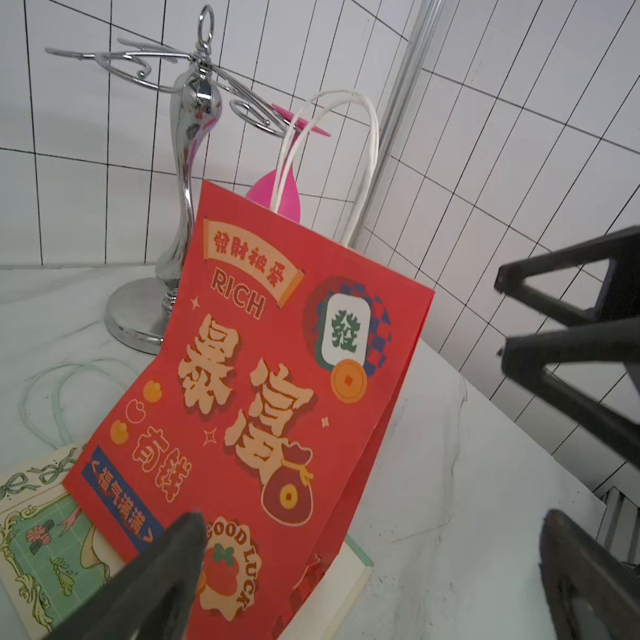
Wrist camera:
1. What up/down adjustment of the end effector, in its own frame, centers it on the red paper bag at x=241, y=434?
You'd move 91 millimeters down.
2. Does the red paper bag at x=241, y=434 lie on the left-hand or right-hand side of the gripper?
Left for the red paper bag.
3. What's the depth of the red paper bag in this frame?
251 millimeters, roughly.
